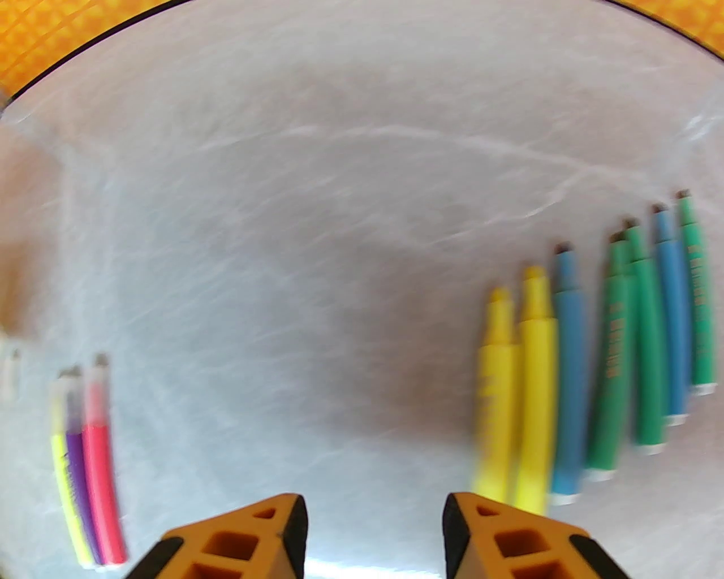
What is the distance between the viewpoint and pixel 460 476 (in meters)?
0.155

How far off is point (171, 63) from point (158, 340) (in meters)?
0.236

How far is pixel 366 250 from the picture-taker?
0.179m

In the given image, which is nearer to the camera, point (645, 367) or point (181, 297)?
point (645, 367)

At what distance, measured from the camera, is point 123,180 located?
0.208 metres

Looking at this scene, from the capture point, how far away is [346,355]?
17.1cm

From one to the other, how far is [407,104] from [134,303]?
19.4cm

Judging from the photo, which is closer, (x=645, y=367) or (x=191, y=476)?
(x=645, y=367)

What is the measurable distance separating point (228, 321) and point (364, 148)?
0.375 feet

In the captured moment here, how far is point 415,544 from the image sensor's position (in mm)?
151

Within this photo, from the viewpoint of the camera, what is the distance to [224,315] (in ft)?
0.592

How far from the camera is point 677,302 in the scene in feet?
0.467

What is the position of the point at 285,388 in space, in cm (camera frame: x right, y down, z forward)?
(-3.6, 3.5, 17.1)

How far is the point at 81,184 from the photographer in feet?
0.708

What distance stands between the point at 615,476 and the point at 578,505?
0.025m

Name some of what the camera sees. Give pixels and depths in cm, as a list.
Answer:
- uncapped pens (568, 372): 14.5 cm

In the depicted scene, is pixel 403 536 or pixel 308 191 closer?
pixel 403 536

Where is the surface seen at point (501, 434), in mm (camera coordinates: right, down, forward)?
(56, 50, 144)
